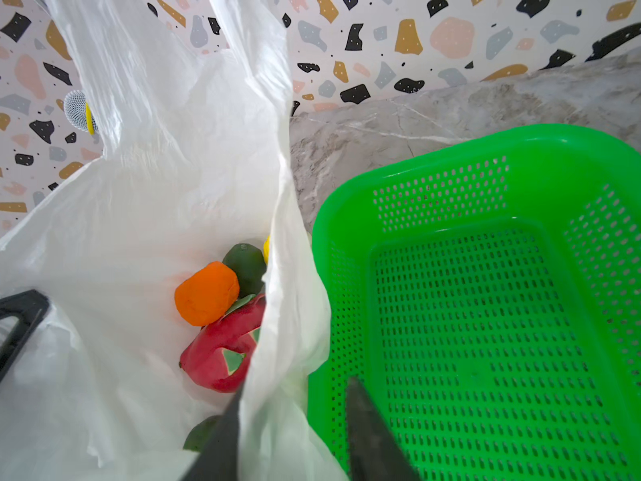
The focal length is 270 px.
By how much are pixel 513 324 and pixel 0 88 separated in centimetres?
88.2

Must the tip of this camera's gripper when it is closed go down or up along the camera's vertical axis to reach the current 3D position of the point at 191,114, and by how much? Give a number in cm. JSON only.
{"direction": "up", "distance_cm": 14.0}

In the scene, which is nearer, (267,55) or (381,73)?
(267,55)

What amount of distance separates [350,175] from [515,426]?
34.4cm

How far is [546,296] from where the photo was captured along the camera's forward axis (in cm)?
27.9

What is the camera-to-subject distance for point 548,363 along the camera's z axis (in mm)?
255

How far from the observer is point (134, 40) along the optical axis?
162mm

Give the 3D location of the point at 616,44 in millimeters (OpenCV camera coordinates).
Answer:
(372, -231, 368)

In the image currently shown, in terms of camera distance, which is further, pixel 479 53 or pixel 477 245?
pixel 479 53

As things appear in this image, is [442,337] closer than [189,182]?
No

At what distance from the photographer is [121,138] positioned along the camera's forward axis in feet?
0.610

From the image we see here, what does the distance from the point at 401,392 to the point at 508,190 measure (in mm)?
226

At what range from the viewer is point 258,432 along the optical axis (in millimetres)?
76

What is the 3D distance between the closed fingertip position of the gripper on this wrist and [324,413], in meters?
0.163

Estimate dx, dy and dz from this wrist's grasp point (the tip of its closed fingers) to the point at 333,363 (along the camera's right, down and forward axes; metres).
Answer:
(0.018, 0.056, 0.157)

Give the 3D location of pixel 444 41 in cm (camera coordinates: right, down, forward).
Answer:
(18.3, -27.6, 41.4)

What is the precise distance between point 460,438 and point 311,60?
1.804ft

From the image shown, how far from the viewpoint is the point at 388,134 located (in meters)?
0.455

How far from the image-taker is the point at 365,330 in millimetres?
318

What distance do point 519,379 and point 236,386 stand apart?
0.250 metres

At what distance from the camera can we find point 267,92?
14.7 centimetres

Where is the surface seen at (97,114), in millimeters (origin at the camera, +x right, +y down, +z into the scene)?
(-153, -80, 172)

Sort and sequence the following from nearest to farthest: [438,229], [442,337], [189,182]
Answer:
[189,182] → [442,337] → [438,229]

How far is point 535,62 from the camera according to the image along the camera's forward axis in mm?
407

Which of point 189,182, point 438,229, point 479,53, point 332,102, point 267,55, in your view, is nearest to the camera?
point 267,55

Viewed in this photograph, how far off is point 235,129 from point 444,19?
1.219ft

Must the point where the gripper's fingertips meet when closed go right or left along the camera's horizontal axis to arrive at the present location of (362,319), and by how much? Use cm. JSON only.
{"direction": "right", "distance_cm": 5.5}
